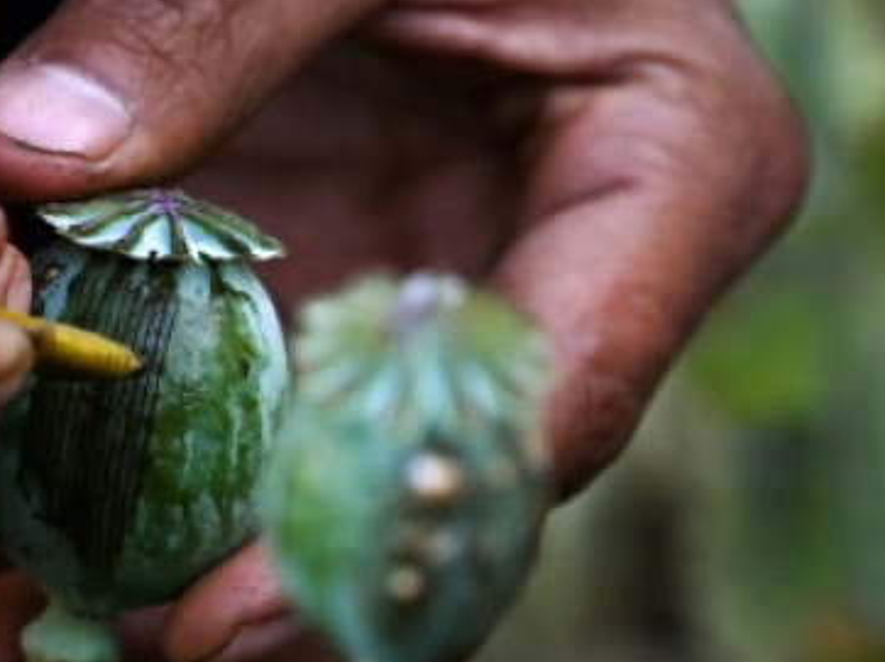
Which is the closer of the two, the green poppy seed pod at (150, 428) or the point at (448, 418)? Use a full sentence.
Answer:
Looking at the green poppy seed pod at (150, 428) and the point at (448, 418), what sits nearer the lens is the point at (448, 418).
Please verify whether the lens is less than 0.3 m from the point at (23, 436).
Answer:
no
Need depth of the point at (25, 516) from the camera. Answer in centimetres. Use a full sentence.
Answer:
From the viewpoint of this photo, the point at (25, 516) is 44.8 cm away.
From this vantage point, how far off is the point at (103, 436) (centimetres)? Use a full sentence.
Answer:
The z-distance from the camera to the point at (103, 436) is 44.3 cm.
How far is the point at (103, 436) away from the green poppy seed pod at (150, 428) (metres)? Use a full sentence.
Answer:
distance from the point at (103, 436) to the green poppy seed pod at (150, 428) is roughly 0.005 m
